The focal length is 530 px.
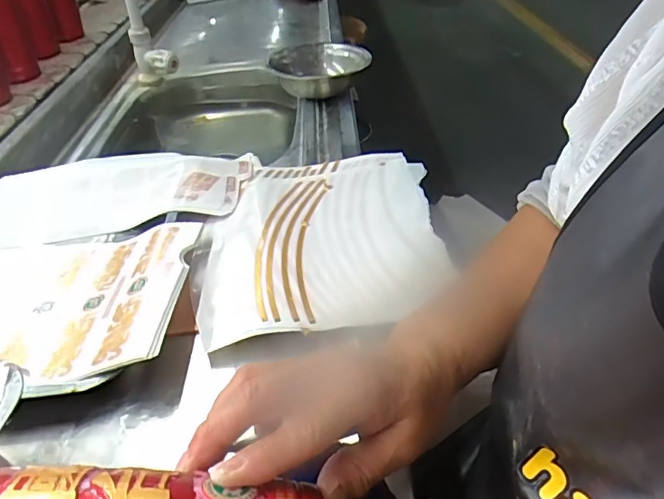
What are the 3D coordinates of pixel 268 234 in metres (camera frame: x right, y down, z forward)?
(-0.062, -0.015, 0.520)

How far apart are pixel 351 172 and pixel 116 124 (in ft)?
1.53

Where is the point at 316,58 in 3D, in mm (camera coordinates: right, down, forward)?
(-25, -322, 896)

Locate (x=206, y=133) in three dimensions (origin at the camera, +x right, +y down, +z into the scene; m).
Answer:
(-0.224, -0.207, 0.948)

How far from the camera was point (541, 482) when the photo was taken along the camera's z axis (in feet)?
0.74

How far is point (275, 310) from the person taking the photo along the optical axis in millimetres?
437

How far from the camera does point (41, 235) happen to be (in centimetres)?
58.0

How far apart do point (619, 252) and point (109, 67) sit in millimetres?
1142

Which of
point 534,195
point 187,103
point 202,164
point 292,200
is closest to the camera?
point 534,195

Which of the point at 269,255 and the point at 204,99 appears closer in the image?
the point at 269,255

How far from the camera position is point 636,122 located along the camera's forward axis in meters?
0.24

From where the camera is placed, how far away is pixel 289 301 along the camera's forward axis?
1.470 ft

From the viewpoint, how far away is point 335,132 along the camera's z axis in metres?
0.74

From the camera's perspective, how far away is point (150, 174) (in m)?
0.65

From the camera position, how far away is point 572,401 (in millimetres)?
198

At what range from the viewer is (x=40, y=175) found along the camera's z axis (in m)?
0.67

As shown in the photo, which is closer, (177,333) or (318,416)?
(318,416)

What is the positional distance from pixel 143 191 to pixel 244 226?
6.64 inches

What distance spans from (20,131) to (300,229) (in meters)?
0.54

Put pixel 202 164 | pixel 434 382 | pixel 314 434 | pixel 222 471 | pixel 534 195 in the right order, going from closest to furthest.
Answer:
pixel 222 471 < pixel 314 434 < pixel 434 382 < pixel 534 195 < pixel 202 164

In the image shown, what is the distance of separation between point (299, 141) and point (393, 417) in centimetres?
51.5

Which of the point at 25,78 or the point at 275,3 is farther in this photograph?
the point at 275,3

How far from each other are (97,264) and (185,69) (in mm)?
657
